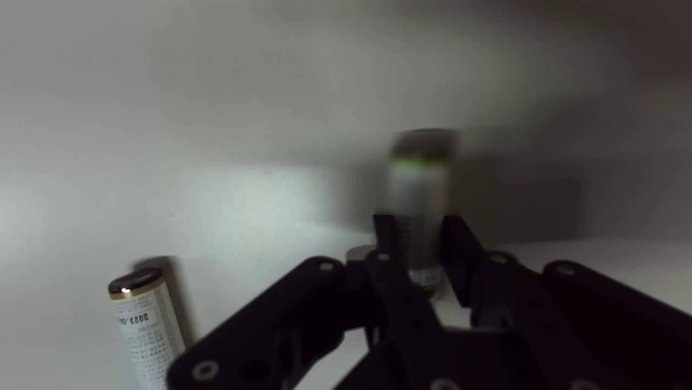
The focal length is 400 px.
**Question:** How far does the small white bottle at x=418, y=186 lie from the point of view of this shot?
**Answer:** 15.7 centimeters

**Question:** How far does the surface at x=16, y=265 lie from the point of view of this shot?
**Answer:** 20.7 centimeters

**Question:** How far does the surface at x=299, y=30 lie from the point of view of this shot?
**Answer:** 17.4 centimeters

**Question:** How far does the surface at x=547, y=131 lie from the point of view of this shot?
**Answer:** 17.3 centimeters

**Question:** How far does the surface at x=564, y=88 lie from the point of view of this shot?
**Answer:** 17.0 centimeters

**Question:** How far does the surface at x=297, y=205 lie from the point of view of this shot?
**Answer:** 18.9 centimeters

